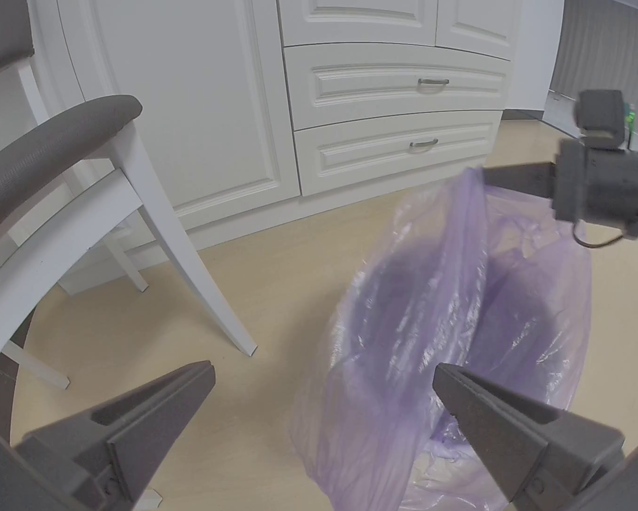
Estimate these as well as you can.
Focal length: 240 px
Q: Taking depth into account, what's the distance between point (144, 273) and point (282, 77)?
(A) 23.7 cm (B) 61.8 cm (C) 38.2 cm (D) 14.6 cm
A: (B)
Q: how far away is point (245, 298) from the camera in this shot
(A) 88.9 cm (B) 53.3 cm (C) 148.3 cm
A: (B)
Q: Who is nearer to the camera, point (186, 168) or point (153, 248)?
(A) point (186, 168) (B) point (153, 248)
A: (A)
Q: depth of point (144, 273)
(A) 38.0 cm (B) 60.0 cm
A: (B)
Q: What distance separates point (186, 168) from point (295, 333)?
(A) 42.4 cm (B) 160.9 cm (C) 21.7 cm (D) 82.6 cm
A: (A)
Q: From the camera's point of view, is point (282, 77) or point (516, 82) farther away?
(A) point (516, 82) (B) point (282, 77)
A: (A)
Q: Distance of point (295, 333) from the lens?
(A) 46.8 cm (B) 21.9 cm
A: (A)
